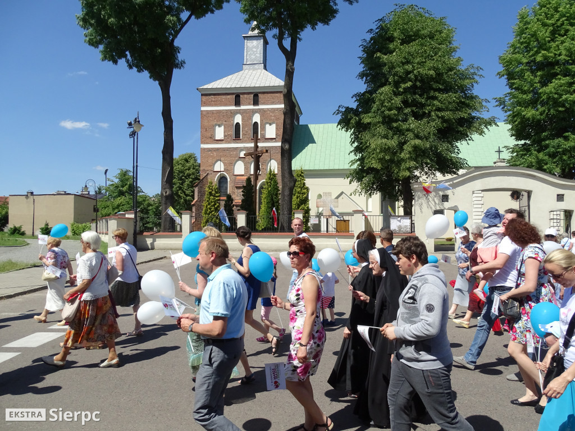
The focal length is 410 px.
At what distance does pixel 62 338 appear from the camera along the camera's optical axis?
6.77 m

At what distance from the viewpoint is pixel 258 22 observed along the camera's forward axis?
77.0ft

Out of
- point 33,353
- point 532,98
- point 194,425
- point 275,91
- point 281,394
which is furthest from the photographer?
point 275,91

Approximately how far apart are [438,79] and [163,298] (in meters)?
24.2

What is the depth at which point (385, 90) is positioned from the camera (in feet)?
78.2

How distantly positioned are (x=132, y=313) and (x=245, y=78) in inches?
1363

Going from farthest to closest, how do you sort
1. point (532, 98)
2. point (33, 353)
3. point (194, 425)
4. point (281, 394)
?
point (532, 98) > point (33, 353) > point (281, 394) > point (194, 425)

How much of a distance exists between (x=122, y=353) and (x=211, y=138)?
33.9 m

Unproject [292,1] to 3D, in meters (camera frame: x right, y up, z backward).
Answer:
(0.27, 12.12, -23.30)

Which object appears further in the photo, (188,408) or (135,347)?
(135,347)

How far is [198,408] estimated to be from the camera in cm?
294

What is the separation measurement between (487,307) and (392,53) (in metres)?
22.6

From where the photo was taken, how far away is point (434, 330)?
271 centimetres

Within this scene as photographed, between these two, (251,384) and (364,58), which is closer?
(251,384)

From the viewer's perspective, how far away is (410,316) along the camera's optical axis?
2.91m

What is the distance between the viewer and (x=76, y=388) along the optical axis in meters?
4.68

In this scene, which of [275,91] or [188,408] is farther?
[275,91]

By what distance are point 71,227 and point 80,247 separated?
29.6 metres

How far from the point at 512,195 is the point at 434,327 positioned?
12.4 meters

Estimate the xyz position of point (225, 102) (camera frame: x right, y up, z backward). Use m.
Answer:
(-5.78, 10.55, -38.28)

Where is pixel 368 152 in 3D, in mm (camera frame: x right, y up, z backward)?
(4771, 3707, -24312)

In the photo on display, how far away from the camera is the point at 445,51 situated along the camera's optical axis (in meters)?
24.2

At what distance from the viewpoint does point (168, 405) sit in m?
4.22
